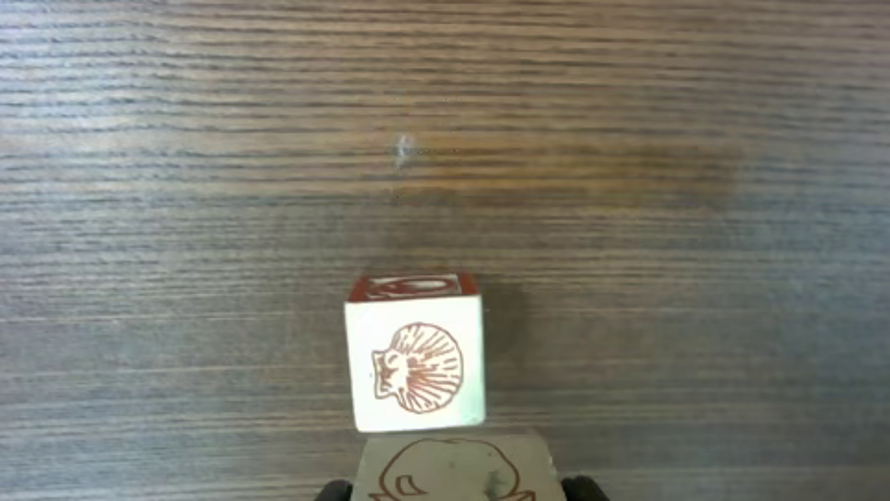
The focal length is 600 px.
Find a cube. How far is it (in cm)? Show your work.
Location: (414, 313)
Endpoints: (349, 356), (482, 349)
Size in pixels = √((482 − 349)² + (356 − 349)²) = 133 px
Actual size ≈ 2.9 cm
Distance from the camera = focal length × actual size / size in pixels = 600 × 2.9 / 133 = 13.1 cm
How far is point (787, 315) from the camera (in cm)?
16.8
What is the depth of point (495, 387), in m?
0.166
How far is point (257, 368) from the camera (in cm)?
16.0
